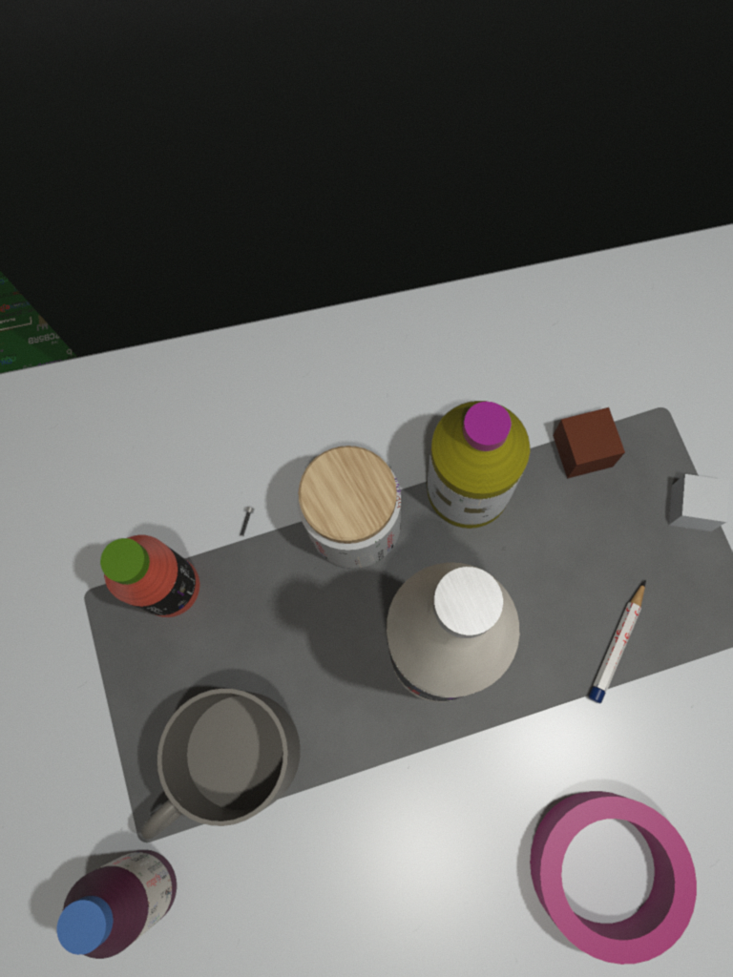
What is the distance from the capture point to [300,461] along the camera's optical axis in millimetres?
705

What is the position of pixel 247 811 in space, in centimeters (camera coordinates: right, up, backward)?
(-8.7, -23.6, -60.9)

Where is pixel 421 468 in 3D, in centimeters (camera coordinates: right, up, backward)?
(4.6, 1.6, -69.9)

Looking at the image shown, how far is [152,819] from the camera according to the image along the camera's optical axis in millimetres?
571

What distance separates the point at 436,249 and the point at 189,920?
2.705ft

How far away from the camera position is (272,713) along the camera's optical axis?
57.7cm

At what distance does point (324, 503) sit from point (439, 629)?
210 millimetres

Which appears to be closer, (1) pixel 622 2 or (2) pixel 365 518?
(2) pixel 365 518

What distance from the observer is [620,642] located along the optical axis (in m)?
0.64

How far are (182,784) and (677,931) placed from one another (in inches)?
13.90

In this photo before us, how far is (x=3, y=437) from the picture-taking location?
28.41 inches

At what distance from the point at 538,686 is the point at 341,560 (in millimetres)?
182

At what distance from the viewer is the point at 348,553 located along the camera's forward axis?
0.61 m

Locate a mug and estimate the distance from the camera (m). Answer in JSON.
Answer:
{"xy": [224, 758], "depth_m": 0.639}

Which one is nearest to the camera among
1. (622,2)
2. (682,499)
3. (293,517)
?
(682,499)

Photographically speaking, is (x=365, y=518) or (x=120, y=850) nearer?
(x=365, y=518)

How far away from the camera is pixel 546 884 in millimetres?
568

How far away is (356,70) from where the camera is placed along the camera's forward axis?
0.77 meters
